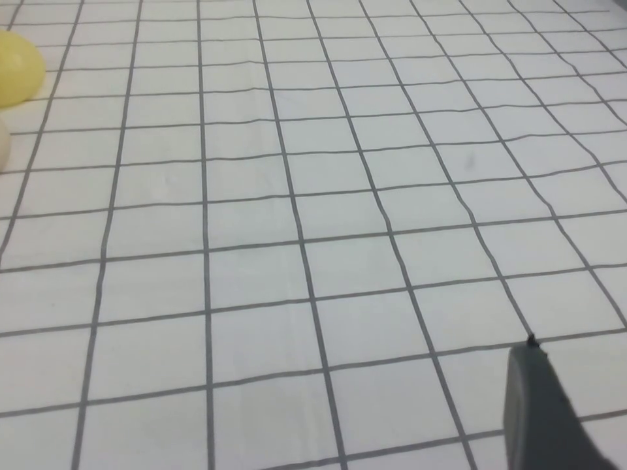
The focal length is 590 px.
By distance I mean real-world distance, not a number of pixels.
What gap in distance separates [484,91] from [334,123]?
122 mm

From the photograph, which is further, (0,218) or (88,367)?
(0,218)

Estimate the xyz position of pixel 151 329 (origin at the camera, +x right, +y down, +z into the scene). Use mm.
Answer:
(-72, 43, 272)

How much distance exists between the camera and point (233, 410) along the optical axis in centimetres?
24.2

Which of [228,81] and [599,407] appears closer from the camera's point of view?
[599,407]

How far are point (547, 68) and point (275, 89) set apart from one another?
0.716ft

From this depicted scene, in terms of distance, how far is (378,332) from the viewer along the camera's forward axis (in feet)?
0.888

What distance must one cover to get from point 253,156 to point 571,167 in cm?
20.0

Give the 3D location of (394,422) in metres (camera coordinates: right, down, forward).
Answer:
(0.033, 0.076, 0.238)

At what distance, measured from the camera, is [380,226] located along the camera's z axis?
32.4 centimetres

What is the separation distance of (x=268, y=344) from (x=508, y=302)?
0.386 feet

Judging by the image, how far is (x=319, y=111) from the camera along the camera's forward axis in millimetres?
411

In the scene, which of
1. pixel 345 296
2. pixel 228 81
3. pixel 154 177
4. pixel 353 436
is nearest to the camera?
pixel 353 436

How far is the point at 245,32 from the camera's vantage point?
49.8cm

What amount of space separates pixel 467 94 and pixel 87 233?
0.276 metres

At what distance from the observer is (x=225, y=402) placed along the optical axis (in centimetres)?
24.5

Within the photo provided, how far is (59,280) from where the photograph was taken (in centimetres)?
29.3

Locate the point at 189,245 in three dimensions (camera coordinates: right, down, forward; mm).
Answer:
(-63, 5, 312)

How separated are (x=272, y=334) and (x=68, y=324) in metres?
0.090

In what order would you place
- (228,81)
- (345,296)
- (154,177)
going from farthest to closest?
(228,81) > (154,177) > (345,296)

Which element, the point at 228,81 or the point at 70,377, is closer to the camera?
the point at 70,377

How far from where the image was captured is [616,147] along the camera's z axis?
381 millimetres

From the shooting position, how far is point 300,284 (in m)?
0.292
